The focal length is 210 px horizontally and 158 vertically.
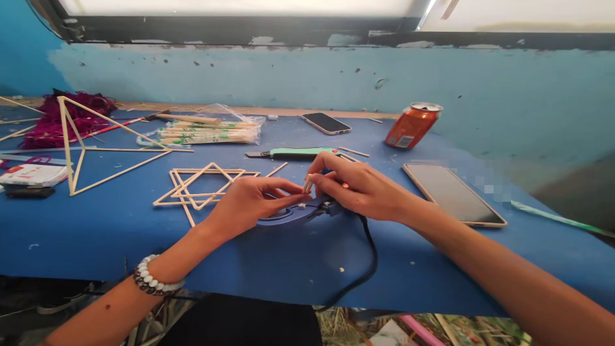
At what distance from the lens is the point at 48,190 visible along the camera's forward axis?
0.812 feet

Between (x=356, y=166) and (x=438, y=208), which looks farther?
(x=438, y=208)

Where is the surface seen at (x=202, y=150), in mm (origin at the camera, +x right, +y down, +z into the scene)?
(-226, -66, 404)

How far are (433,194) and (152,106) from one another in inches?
31.96

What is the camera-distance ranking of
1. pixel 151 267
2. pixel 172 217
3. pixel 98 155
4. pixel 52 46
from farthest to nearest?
1. pixel 52 46
2. pixel 98 155
3. pixel 172 217
4. pixel 151 267

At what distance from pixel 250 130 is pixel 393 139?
31.7cm

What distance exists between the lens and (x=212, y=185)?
12.86 inches

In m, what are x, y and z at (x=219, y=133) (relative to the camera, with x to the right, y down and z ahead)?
(-0.202, -0.120, 0.439)

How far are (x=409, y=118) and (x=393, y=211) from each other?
32.3cm

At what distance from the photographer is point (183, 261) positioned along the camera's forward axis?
0.196m

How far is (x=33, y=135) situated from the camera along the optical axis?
31.6 centimetres

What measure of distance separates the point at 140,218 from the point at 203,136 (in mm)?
270

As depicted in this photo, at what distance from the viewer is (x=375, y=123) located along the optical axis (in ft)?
2.066

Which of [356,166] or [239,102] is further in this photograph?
[239,102]

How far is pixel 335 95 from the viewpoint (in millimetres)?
717

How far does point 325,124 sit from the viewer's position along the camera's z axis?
58.1 centimetres

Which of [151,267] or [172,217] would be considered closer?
[151,267]

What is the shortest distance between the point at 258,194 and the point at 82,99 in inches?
28.68

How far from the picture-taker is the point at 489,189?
16.49 inches

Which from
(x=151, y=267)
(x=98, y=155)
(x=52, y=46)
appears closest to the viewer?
(x=151, y=267)

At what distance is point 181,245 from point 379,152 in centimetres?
44.2

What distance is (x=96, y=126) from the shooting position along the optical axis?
1.405ft

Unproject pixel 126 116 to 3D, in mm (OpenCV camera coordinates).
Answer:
(-521, -219, 497)
